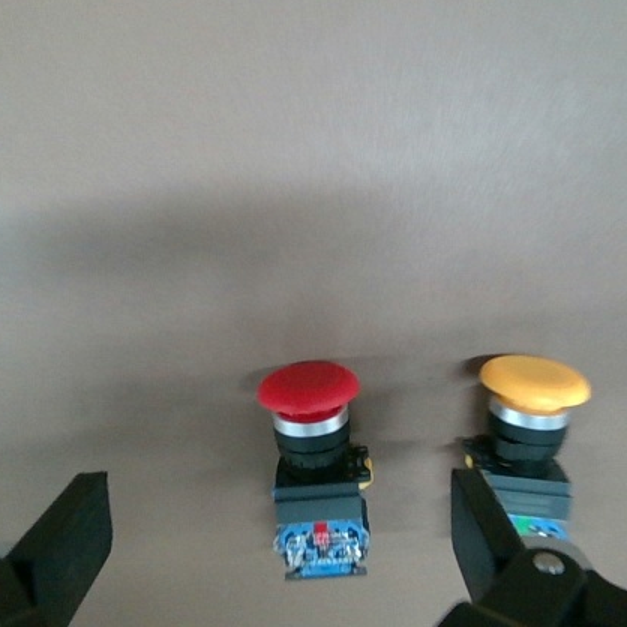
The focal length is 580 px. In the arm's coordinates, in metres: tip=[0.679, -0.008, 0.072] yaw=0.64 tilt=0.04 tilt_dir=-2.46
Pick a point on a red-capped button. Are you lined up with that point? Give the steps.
Red-capped button: at (300, 390)
Spot straight below the gripper: (293, 419)
Gap right in the image ≈ 0.003 m
Gap up in the image ≈ 0.009 m
Image right, in the arm's axes = (cos(yaw), sin(yaw)) = (cos(0.64), sin(0.64)) = (0.802, 0.597)
Image up, in the arm's axes = (-sin(yaw), cos(yaw)) = (-0.597, 0.802)
Move = gap right × image right + gap up × image up = 0.003 × (0.802, 0.597) + 0.009 × (-0.597, 0.802) = (-0.003, 0.009) m
Target = tip + move = (0.679, -0.008) + (-0.003, 0.009) = (0.676, 0.001) m
Distance to move = √((-0.003)² + 0.009²) = 0.009 m
Lined up (within 0.02 m)? 0.009 < 0.02, so yes
